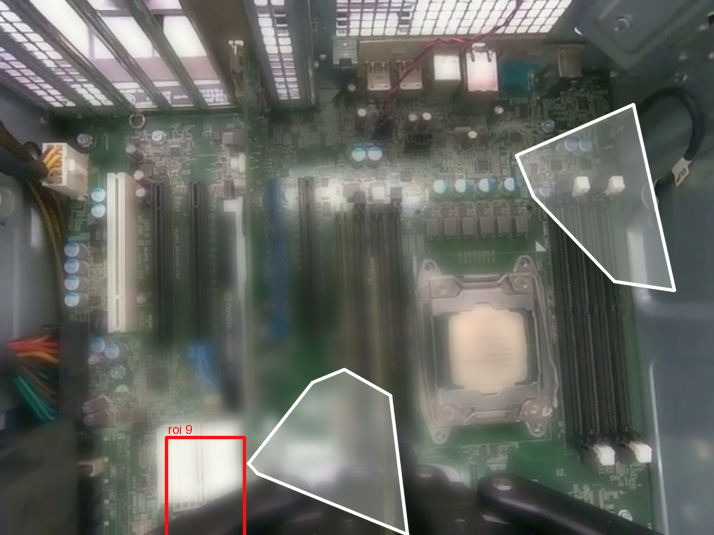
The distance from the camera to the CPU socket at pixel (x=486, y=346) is 24 cm.
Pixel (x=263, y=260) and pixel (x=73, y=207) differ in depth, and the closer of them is pixel (x=263, y=260).
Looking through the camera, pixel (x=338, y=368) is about 25 cm away.
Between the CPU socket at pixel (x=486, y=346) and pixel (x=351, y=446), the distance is 9 cm.
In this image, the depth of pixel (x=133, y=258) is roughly 24 cm.
